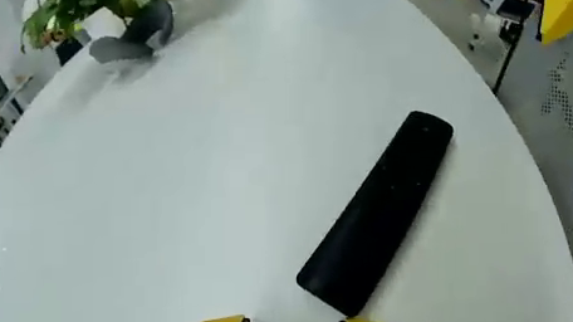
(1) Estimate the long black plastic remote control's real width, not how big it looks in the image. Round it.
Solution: 4 cm
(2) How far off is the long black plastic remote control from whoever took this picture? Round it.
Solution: 13 cm
